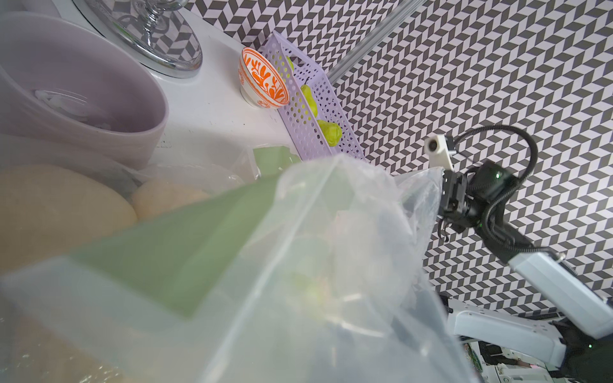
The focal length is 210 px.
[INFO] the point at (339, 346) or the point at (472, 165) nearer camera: The point at (339, 346).
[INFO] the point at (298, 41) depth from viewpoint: 60 cm.
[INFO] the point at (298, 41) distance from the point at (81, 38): 54 cm.
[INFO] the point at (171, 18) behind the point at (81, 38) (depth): 17 cm.
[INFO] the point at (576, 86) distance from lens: 55 cm.
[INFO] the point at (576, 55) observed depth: 54 cm.
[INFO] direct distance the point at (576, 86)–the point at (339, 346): 84 cm.
